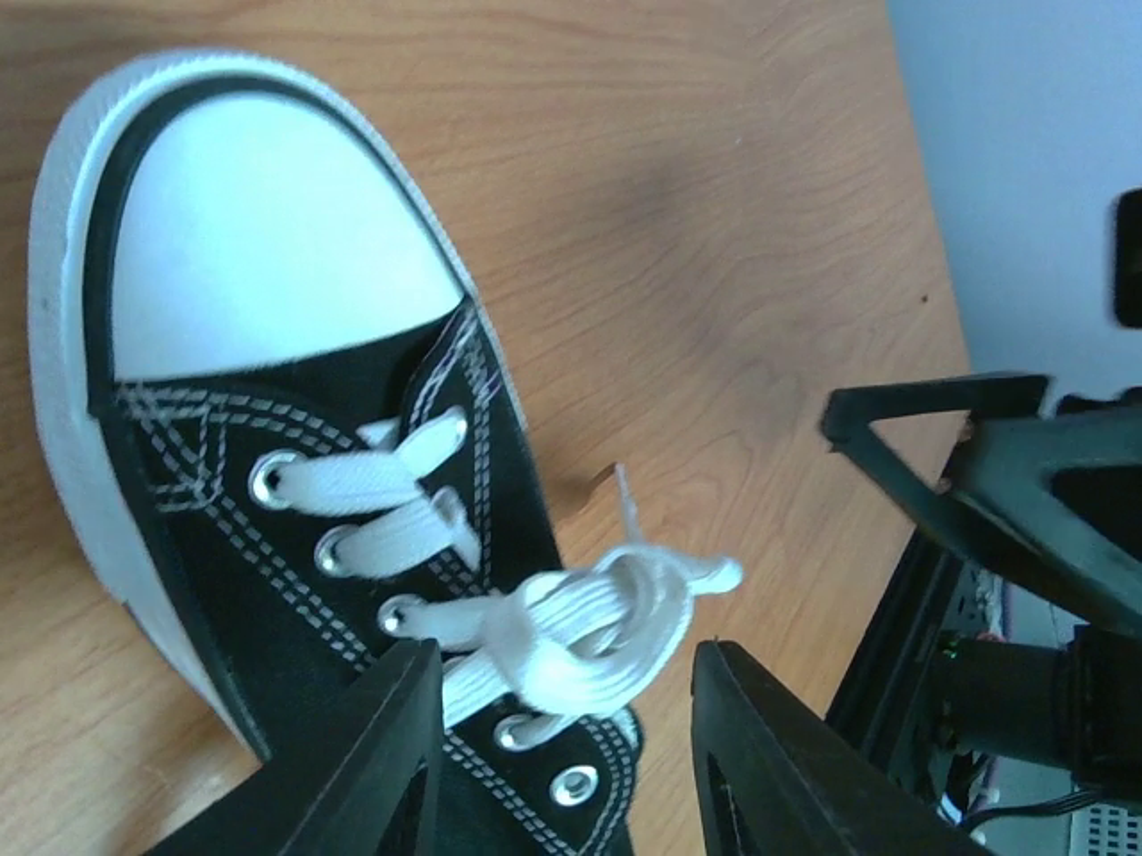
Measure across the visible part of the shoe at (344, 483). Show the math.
Actual size ≈ 16.0 cm
Edge pixels: (56, 137), (623, 818)
Size in pixels = √((623 - 56)² + (818 - 137)²) = 886 px
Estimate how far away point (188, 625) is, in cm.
11.0
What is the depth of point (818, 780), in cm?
6.2
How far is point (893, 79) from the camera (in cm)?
47.5
